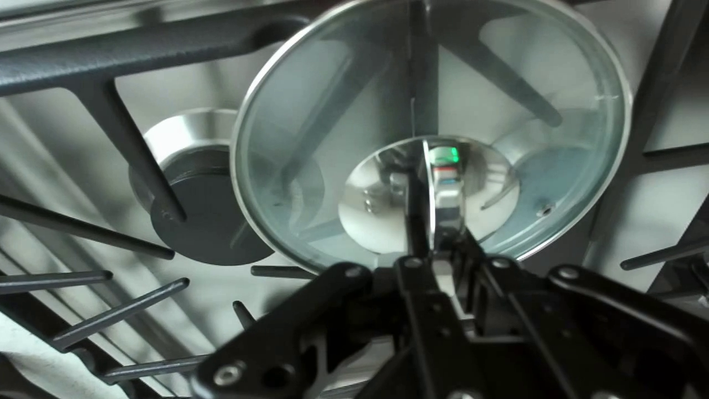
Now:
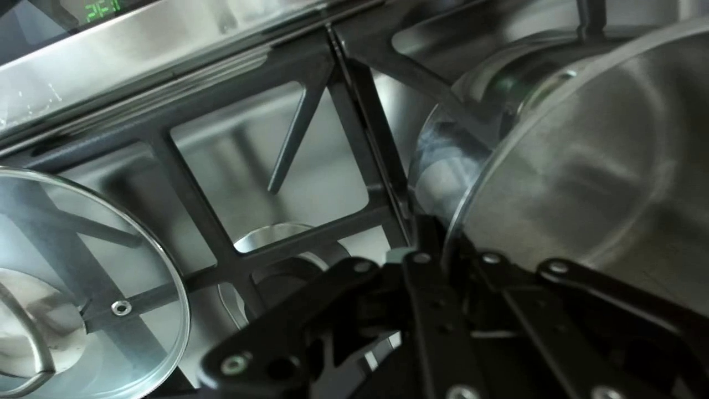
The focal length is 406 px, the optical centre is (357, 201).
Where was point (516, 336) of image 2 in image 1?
on the gripper
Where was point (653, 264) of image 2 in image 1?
out of view
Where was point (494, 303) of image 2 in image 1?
on the gripper
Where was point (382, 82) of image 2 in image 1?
out of view
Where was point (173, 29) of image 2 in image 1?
out of view
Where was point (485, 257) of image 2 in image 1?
on the gripper
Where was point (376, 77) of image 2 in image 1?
out of view
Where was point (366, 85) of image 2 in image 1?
out of view
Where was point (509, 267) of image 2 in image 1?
on the gripper
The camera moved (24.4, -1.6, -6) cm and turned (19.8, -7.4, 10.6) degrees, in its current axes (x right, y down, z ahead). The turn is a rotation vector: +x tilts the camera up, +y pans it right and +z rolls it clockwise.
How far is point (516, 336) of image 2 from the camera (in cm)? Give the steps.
In image 1: it moves with the camera, so can't triangulate
Estimated depth ~ 9.4 cm
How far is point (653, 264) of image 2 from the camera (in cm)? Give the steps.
In image 1: out of view, so can't triangulate
Estimated depth ~ 19.4 cm
